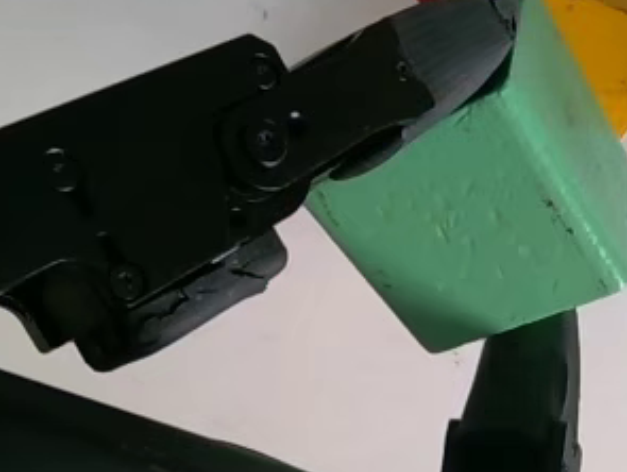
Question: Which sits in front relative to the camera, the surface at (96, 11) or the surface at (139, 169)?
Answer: surface at (139, 169)

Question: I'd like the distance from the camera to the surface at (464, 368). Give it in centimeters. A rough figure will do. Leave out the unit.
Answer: 38

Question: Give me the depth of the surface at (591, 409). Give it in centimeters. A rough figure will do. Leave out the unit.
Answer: 38

